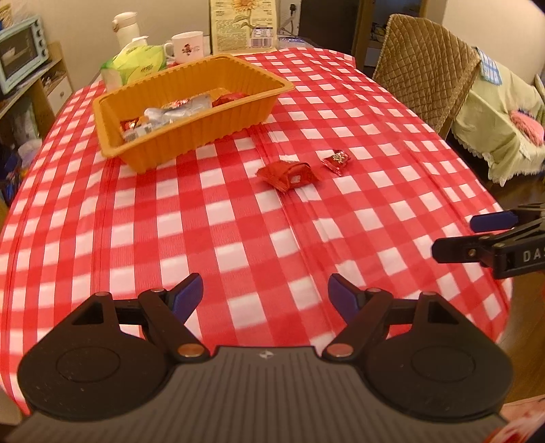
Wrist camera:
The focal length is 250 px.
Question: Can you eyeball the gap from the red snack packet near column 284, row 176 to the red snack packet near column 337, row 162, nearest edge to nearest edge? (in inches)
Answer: 1.3

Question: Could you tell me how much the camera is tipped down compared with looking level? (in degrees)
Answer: 54

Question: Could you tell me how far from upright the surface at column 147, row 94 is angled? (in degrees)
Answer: 15

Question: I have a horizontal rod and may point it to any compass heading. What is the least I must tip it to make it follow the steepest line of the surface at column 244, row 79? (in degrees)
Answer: 76

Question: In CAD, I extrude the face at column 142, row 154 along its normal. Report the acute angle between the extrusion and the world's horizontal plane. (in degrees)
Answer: 16

